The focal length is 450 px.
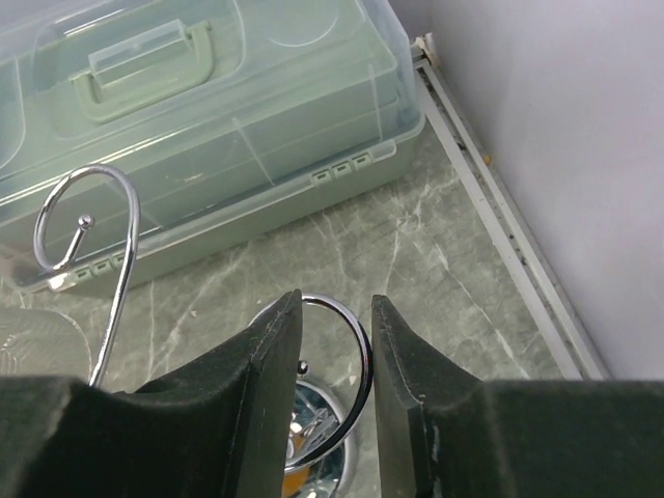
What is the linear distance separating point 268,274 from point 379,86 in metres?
0.250

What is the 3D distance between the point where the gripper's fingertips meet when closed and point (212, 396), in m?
0.087

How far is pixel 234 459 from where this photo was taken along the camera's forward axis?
67 mm

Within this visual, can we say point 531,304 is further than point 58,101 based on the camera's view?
Yes

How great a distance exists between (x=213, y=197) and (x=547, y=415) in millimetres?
408

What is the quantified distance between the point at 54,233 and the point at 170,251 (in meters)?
0.100

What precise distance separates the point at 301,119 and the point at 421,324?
24.2 centimetres

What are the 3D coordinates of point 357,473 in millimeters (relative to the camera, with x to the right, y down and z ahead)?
(25, 217, 433)

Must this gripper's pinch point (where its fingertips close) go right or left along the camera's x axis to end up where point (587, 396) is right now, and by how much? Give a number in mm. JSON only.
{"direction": "right", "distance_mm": 17}

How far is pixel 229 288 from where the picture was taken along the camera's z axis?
0.521 metres

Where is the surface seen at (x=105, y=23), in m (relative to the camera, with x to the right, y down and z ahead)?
(-0.193, -0.193, 0.389)

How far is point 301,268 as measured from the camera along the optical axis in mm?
513

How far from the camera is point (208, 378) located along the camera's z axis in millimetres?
80

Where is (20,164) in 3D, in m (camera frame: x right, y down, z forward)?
(-0.238, -0.065, 0.352)

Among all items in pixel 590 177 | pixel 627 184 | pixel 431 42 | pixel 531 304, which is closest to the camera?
pixel 627 184

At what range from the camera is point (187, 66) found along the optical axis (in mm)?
358

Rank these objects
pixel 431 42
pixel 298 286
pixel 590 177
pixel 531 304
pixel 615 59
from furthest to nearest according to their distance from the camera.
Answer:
pixel 431 42 > pixel 298 286 > pixel 531 304 > pixel 590 177 > pixel 615 59

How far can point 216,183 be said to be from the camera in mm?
401

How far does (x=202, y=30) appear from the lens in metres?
0.367

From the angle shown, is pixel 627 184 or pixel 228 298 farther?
pixel 228 298

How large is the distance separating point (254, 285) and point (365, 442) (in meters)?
0.205

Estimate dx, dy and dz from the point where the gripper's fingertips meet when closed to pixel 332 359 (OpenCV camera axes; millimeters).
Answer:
(0, 98, 324)

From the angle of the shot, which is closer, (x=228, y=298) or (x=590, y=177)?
(x=590, y=177)

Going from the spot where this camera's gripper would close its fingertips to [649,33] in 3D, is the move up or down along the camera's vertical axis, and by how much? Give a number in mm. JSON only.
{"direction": "up", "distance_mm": 144}

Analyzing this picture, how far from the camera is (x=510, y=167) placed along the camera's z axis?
51.0 cm

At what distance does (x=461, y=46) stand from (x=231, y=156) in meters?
0.316

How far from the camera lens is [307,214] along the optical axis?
1.698 ft
